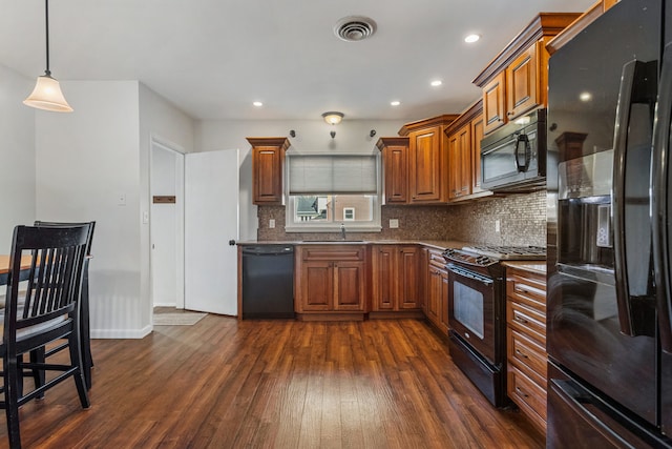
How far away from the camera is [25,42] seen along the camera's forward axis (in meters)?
2.57

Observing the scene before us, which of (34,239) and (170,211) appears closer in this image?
(34,239)

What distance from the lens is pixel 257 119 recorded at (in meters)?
4.48

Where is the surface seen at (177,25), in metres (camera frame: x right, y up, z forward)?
(-1.12, 1.41, 2.36)

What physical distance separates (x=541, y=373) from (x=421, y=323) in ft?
6.98

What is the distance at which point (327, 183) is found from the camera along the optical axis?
451 centimetres

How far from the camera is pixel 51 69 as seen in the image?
9.89 feet

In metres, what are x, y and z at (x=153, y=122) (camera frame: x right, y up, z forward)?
(-1.93, 1.08, 3.52)

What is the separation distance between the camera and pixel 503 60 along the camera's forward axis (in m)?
2.32

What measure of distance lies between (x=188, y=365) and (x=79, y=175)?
2.19 meters

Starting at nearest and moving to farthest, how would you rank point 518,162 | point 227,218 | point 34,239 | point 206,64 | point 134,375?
point 34,239 → point 518,162 → point 134,375 → point 206,64 → point 227,218

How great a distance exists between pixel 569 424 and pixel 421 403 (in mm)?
1142

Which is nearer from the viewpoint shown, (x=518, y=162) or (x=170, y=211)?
(x=518, y=162)

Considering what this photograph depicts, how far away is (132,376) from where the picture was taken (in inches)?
96.3

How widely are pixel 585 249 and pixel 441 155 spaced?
2969mm

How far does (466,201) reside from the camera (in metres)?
3.65

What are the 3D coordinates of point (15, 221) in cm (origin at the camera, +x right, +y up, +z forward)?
(-295, 3, 306)

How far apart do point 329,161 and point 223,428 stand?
3377 millimetres

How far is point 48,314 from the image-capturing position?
180 cm

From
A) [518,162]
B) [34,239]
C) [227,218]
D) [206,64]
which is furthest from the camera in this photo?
[227,218]

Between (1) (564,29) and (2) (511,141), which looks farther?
(2) (511,141)

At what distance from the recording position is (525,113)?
2.11 metres

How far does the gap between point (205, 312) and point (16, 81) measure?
116 inches
